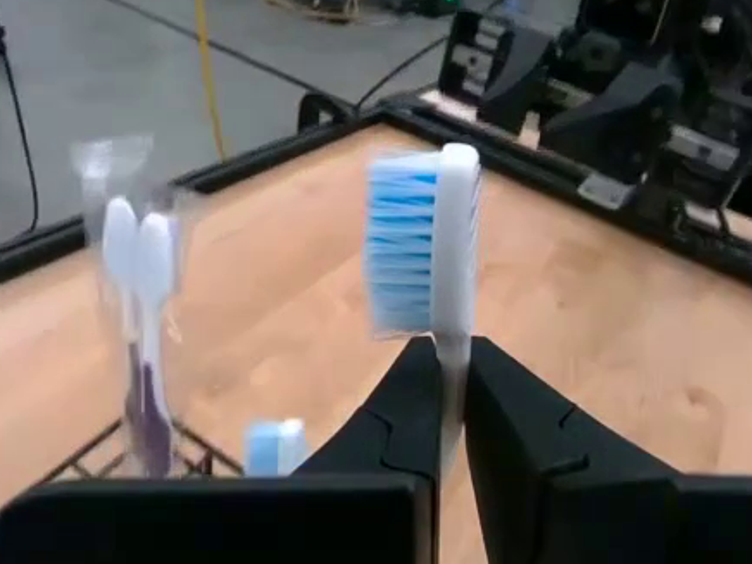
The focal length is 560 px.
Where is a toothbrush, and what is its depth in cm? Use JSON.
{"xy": [425, 185], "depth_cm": 9.0}
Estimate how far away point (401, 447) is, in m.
0.064
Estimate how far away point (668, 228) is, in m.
0.619
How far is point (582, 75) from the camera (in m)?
0.306
